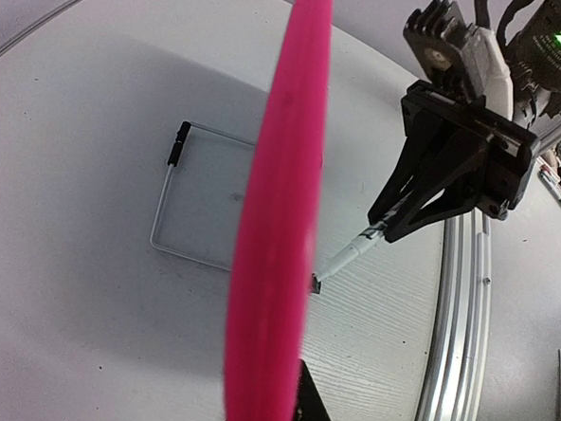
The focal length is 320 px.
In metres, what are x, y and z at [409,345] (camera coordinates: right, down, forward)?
(0.151, 0.158, 0.334)

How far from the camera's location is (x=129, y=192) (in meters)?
0.30

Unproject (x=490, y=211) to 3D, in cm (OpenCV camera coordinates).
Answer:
(14.9, 0.1, 19.6)

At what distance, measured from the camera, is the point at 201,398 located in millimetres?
244

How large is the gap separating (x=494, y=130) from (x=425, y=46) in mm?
81

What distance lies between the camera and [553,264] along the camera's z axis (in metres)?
0.52

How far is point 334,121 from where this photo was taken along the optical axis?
1.477 ft

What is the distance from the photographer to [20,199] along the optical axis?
0.26 metres

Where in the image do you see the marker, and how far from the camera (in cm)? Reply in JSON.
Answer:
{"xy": [351, 255], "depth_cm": 18.6}

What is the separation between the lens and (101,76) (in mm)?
349

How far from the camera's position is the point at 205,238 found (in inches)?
12.21

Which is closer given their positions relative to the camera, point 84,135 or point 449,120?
point 449,120

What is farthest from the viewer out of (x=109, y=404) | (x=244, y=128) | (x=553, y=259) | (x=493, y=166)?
(x=553, y=259)

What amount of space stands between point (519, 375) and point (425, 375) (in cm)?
21.3

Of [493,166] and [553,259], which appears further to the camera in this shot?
[553,259]

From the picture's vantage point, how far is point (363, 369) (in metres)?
0.30

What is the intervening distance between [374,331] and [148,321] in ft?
0.77

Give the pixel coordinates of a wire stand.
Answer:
(190,193)

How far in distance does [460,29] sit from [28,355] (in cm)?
37.5
